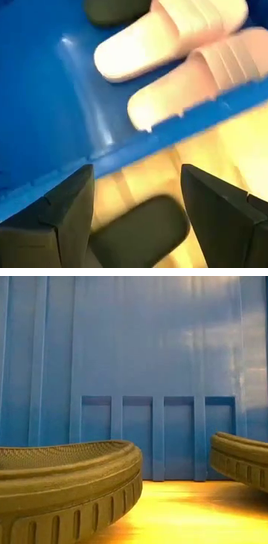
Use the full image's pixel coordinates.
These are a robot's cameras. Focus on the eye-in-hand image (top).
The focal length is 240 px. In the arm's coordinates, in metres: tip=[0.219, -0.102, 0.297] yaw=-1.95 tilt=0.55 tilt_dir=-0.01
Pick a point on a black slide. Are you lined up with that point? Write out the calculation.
Black slide: at (140, 226)
Spot straight below the gripper: (166, 170)
Offset right in the image ≈ -0.041 m
Offset up in the image ≈ -0.089 m
Image right, in the arm's axes = (cos(yaw), sin(yaw)) = (cos(-1.95), sin(-1.95)) = (-0.370, -0.929)
Image up, in the arm's axes = (-sin(yaw), cos(yaw)) = (0.929, -0.370)
Move = offset right × image right + offset up × image up = -0.041 × (-0.370, -0.929) + (-0.089) × (0.929, -0.370) = (-0.068, 0.071) m
Goal = tip + move = (0.219, -0.102) + (-0.068, 0.071) = (0.151, -0.031) m
Distance to move = √((-0.068)² + 0.071²) = 0.098 m
Lined up (within 0.02 m)? 0.098 ≥ 0.02, so no
